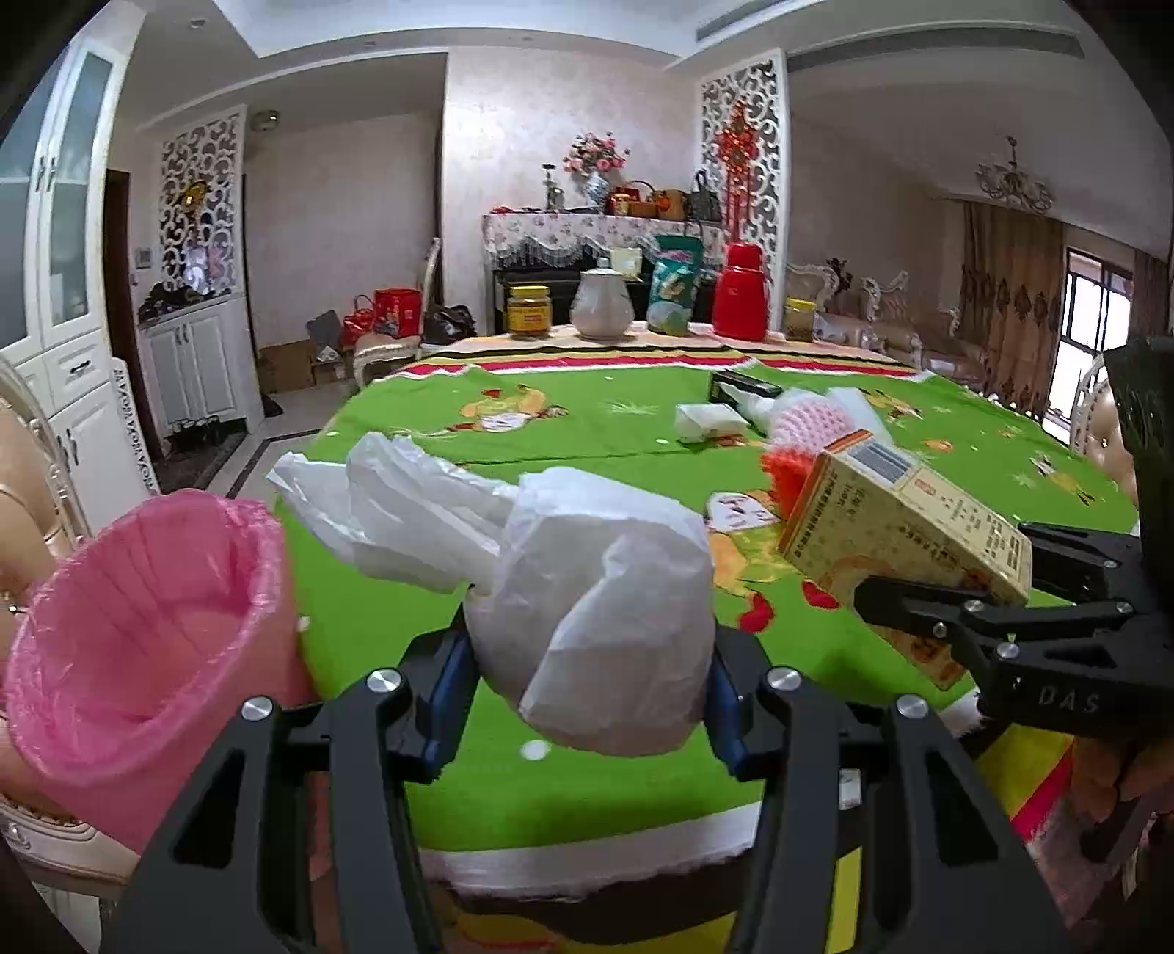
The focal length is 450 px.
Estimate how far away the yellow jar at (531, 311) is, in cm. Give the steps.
Physical size ≈ 9.3 cm
Edges: (506, 311), (552, 311)
Size in pixels = 552 - 506 = 46 px
Distance = focal length · physical size / size in pixels = 450 · 9.3 / 46 = 91.0 cm
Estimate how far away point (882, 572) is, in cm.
13.7
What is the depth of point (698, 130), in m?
2.48
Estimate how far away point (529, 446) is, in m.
0.42
